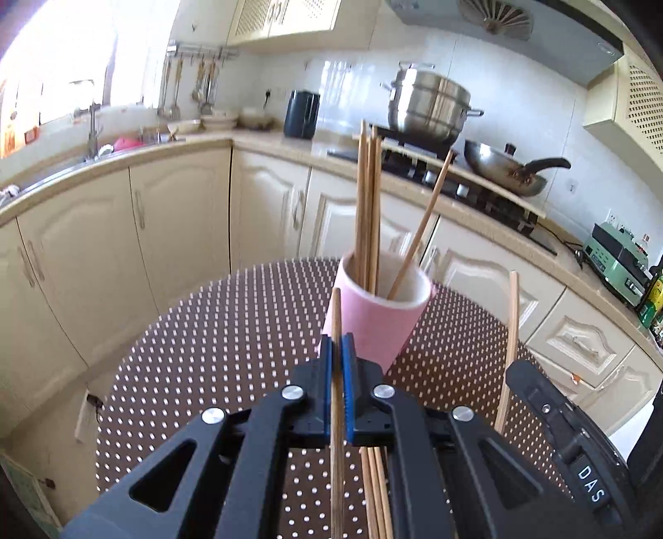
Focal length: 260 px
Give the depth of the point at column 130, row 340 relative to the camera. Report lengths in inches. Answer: 31.5in
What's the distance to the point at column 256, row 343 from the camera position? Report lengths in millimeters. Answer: 258mm
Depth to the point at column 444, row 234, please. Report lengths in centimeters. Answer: 61.0cm
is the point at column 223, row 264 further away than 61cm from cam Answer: yes
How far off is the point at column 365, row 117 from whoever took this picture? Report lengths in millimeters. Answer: 1124mm
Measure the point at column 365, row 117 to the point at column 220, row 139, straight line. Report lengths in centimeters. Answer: 73.7cm
